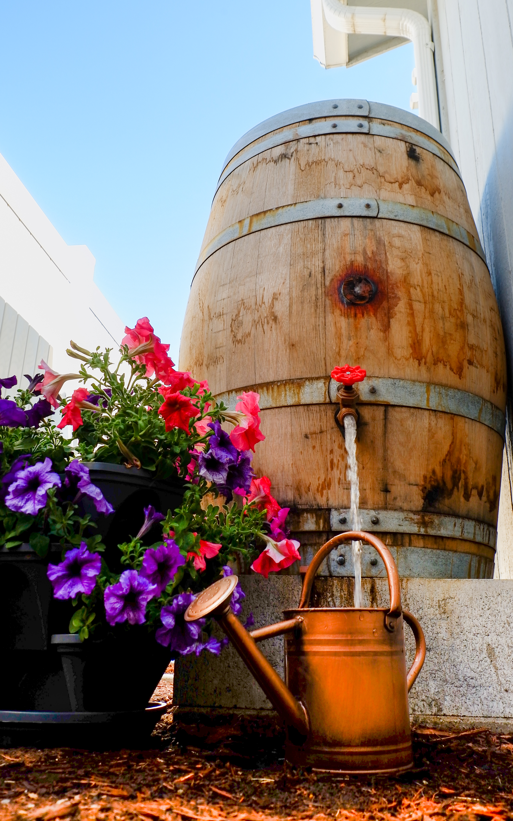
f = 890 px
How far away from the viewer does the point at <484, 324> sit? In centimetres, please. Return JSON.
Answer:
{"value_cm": 194.2}
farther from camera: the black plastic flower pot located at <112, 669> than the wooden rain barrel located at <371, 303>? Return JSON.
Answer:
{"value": false}
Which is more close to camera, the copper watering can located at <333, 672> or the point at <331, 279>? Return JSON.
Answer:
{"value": "copper watering can located at <333, 672>"}
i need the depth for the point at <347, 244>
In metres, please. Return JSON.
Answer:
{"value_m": 1.885}
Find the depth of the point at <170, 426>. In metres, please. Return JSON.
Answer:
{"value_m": 1.482}
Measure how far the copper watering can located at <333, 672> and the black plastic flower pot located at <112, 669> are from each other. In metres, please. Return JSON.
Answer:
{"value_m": 0.347}
